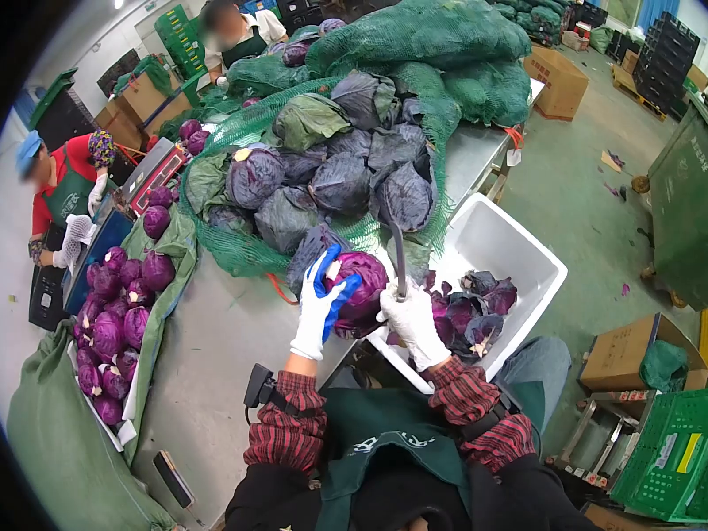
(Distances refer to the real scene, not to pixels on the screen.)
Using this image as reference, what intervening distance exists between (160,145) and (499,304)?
5.187 ft

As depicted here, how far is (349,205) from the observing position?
571mm

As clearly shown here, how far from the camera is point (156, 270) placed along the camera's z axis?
0.577 metres

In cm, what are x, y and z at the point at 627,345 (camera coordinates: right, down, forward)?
(117.2, 33.8, 68.1)

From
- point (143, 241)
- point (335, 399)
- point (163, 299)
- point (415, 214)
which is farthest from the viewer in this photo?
point (143, 241)

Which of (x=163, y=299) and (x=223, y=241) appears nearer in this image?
(x=223, y=241)

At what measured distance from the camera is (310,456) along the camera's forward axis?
33.3 cm

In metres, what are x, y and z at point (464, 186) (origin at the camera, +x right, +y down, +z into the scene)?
(0.258, -0.191, 0.588)

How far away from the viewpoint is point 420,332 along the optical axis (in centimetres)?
37.1

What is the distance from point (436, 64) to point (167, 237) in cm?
95.3

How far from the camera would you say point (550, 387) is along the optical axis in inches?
16.01

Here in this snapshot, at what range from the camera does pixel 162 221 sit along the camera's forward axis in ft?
2.410

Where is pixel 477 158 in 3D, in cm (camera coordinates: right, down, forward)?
(31.5, -28.7, 62.2)

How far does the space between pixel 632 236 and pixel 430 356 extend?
2.064 meters

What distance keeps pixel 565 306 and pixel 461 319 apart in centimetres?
82.6

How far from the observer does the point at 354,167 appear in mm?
543

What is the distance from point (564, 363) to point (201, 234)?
845mm

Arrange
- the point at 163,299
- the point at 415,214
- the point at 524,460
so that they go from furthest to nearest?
the point at 163,299 → the point at 415,214 → the point at 524,460

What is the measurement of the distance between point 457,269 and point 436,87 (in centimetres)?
70.5

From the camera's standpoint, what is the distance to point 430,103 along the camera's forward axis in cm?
52.9

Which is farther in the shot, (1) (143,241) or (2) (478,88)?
(1) (143,241)

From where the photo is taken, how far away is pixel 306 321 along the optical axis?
15.87 inches
